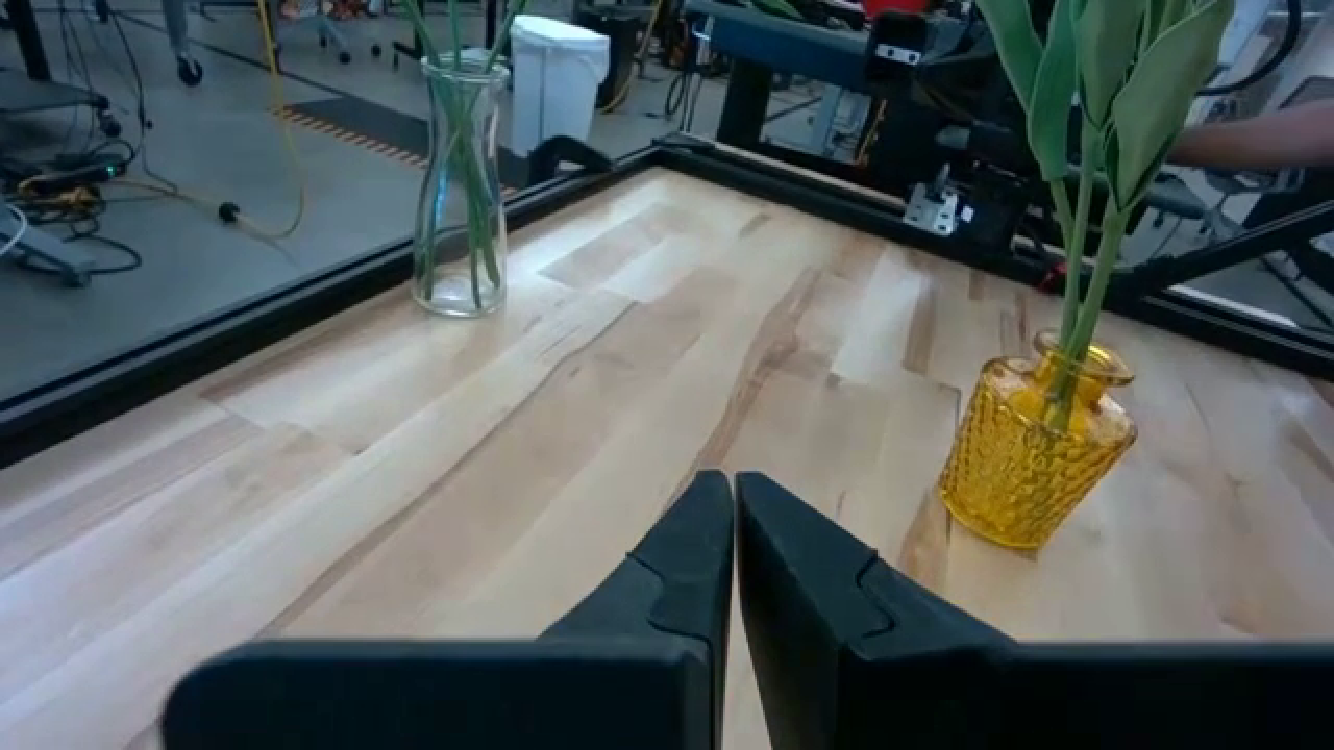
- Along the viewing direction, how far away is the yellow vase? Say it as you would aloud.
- thirty-one centimetres
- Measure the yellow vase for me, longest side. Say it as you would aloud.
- nine centimetres
